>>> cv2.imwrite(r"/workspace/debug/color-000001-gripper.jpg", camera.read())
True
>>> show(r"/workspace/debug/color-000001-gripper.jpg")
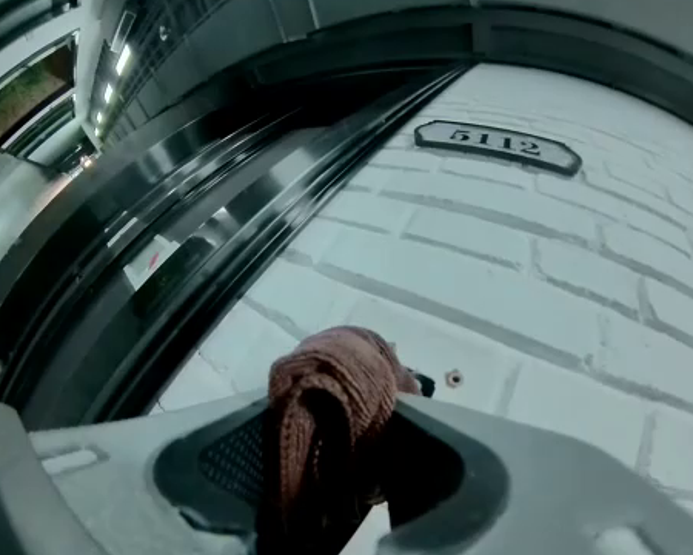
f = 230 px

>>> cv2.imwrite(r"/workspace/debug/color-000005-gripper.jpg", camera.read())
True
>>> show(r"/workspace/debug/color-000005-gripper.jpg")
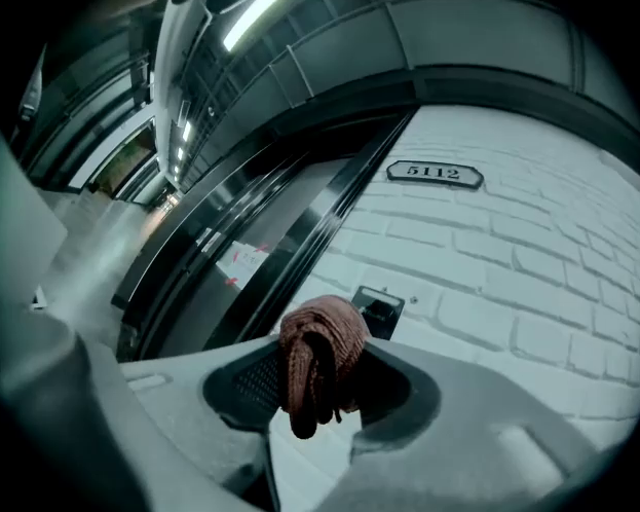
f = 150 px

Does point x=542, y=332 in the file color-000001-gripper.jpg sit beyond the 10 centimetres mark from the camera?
Yes

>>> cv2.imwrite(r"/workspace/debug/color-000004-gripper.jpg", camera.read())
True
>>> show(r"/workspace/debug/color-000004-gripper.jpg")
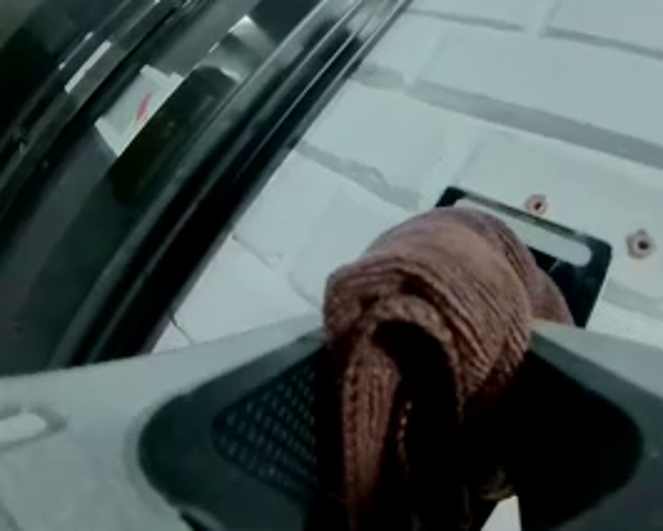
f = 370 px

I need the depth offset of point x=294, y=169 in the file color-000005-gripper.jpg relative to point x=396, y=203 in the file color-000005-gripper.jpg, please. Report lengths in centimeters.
88.1 centimetres

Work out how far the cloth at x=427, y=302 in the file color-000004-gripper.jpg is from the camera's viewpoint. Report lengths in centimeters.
8.0 centimetres

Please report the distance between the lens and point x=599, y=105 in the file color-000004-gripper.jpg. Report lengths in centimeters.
14.3 centimetres

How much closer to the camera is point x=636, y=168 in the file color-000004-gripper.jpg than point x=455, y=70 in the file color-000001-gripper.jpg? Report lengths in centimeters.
53.9 centimetres

